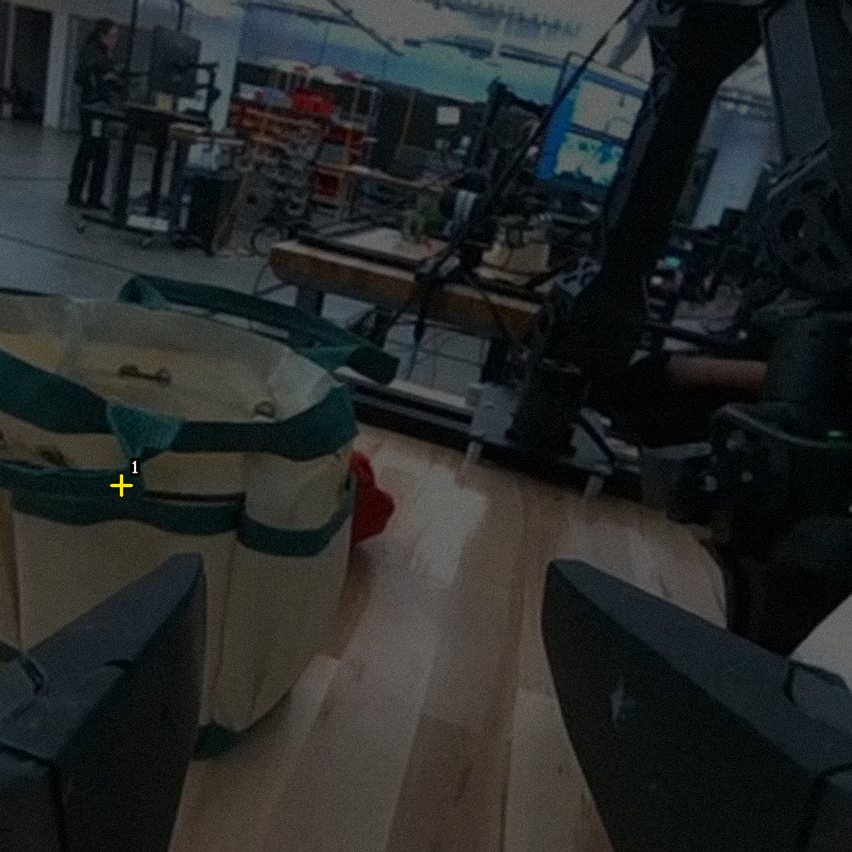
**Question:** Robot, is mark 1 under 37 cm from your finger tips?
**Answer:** Yes

